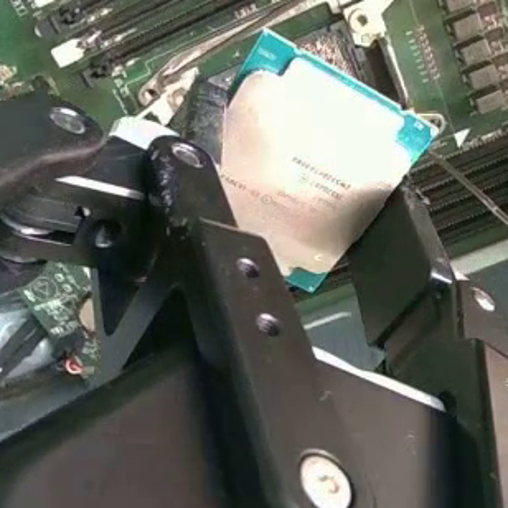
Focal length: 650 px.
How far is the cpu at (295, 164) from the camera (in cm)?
15.0
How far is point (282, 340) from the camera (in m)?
0.077
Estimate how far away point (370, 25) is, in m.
0.235
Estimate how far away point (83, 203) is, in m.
0.103
